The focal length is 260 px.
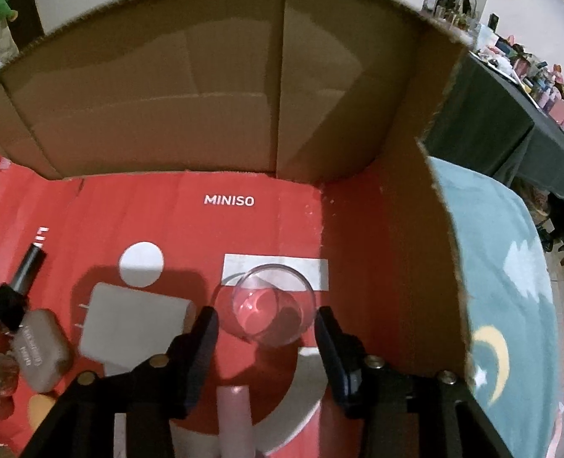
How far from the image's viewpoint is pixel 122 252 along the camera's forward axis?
0.495 feet

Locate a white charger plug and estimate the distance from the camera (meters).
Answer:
(135, 326), 0.106 meters

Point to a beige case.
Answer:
(40,346)

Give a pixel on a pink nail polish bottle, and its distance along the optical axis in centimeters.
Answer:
[237,430], 9.2 centimeters

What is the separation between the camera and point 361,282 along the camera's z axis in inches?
5.70

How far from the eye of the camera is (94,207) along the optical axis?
167mm

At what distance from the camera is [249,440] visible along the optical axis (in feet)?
0.30

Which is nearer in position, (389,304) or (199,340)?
(199,340)

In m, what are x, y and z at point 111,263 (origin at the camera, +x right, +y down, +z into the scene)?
(-0.115, 0.022, 0.146)

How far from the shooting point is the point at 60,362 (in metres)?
0.09

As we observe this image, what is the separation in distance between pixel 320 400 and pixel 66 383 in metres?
0.16

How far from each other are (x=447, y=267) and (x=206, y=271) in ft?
0.43

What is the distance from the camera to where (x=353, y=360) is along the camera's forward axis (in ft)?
0.26

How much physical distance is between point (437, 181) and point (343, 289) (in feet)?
0.28

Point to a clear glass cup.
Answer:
(273, 304)

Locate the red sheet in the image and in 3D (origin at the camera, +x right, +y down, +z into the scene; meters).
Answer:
(222,217), at (-0.040, -0.008, 0.171)

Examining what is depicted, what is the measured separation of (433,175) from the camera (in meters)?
0.10

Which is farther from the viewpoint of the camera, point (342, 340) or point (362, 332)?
point (362, 332)

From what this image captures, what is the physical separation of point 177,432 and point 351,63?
0.22 meters

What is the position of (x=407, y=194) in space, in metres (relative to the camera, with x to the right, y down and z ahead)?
(0.065, -0.019, 0.123)

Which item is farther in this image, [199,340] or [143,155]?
[143,155]

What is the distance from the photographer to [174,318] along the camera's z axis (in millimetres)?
111
